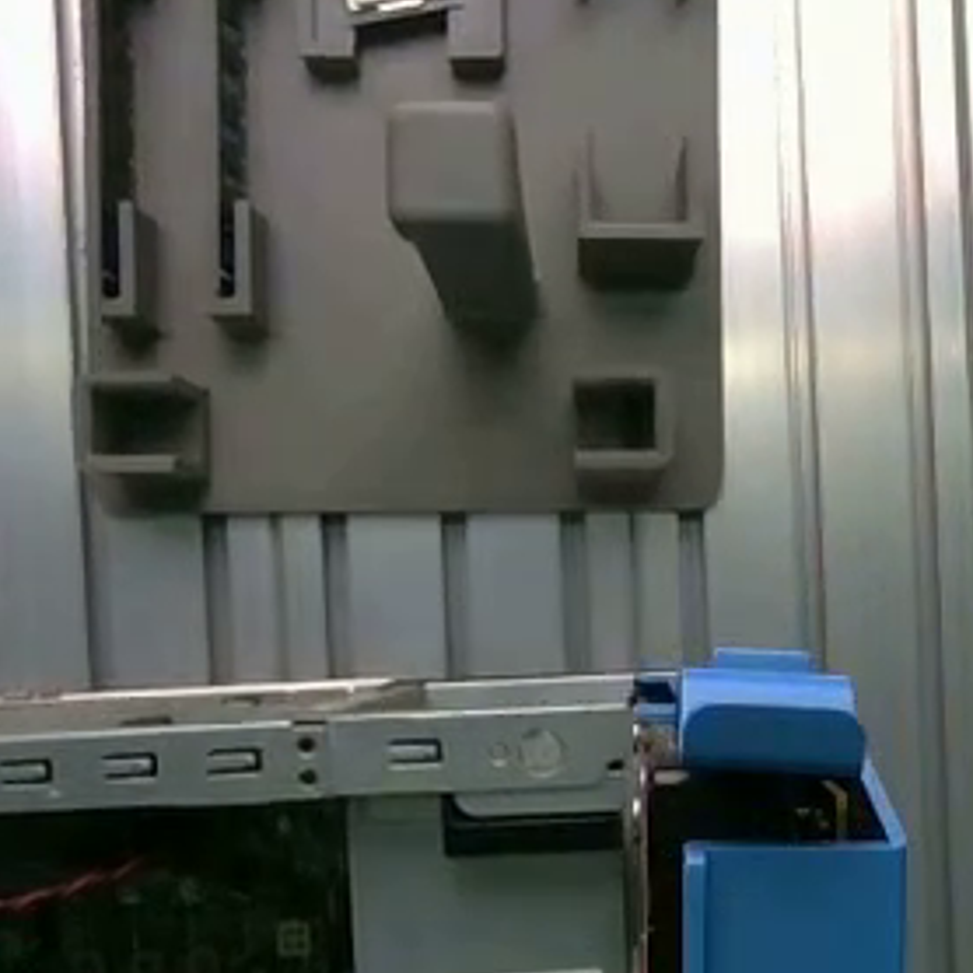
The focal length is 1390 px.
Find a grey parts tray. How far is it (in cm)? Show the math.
Location: (299, 323)
Edges: (90, 172), (717, 167)
Span in pixels = sqrt((717 - 90)**2 + (172 - 167)**2) = 627 px
Real span ~ 20.1 cm
Depth = focal length * real span / span in pixels = 1390 * 20.1 / 627 = 44.6 cm
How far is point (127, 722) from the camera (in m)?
0.32
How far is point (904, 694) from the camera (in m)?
0.47
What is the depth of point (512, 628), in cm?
46.6
